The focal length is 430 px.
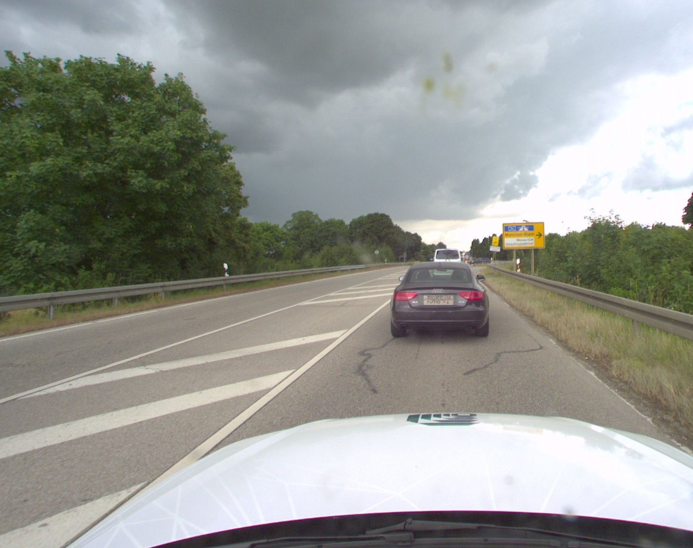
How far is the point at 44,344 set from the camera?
355 inches

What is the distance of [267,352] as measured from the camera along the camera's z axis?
7.31 meters

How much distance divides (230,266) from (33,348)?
15.7m

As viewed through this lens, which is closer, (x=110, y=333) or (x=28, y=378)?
(x=28, y=378)

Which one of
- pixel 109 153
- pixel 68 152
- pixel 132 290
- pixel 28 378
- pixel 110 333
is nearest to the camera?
pixel 28 378

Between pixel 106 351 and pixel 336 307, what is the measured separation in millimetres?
6294

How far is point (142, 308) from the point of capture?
1415 centimetres

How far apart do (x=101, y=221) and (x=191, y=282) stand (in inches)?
142

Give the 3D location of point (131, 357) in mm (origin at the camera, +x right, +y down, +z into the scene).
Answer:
(-3183, 1244, 7531)

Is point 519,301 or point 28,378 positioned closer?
point 28,378

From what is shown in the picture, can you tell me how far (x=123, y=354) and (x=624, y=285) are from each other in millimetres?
11184

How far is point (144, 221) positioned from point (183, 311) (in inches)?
265

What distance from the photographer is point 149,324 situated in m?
11.2

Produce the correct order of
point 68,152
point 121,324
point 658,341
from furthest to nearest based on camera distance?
point 68,152 → point 121,324 → point 658,341

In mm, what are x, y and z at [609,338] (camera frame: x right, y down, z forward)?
(3935, 982, 5799)

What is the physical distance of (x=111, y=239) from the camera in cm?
1763

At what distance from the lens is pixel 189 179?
19033mm

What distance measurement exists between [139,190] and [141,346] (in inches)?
358

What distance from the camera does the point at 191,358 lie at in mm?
7172

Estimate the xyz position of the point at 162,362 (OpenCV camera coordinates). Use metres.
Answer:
(-2.54, 1.24, 6.96)

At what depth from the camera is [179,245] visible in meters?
19.3

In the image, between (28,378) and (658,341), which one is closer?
(658,341)

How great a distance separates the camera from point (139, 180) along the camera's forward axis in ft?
51.8
